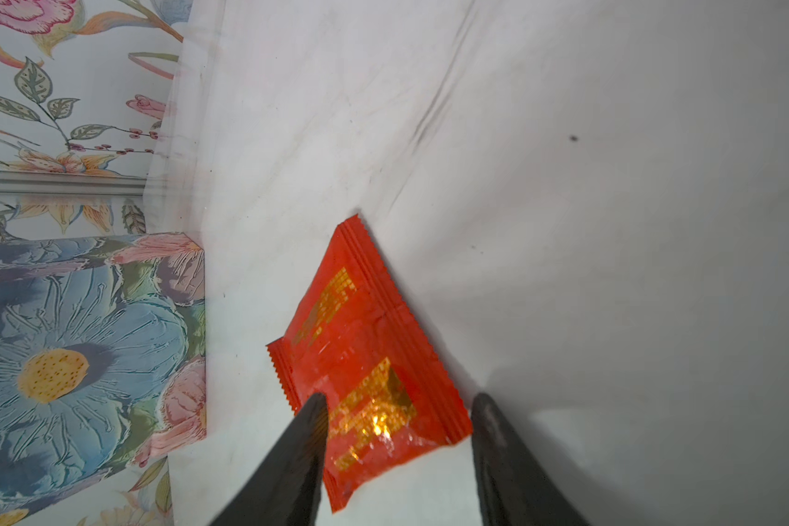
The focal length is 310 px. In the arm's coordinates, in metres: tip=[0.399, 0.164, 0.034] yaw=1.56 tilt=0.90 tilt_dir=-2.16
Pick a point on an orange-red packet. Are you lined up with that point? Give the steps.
Orange-red packet: pixel (353, 351)
Where the gripper would land if lowered vertically: (417, 396)
Offset right in the image ≈ -0.030 m
Offset up in the image ≈ 0.007 m
Image right, in the arm's axes = (cos(yaw), sin(yaw)) = (cos(1.56), sin(1.56)) = (0.011, 1.000)
Image up, in the arm's axes = (-sin(yaw), cos(yaw)) = (-1.000, 0.011)
Move = offset right · image right + offset up · image up = -0.030 · (0.011, 1.000) + 0.007 · (-1.000, 0.011) = (-0.007, -0.030) m
Target = tip + move = (0.399, 0.164) + (-0.007, -0.030) = (0.392, 0.134) m
Length of the move = √((-0.007)² + (-0.030)²) = 0.031 m
Lined up (within 0.02 m)? 0.031 ≥ 0.02, so no
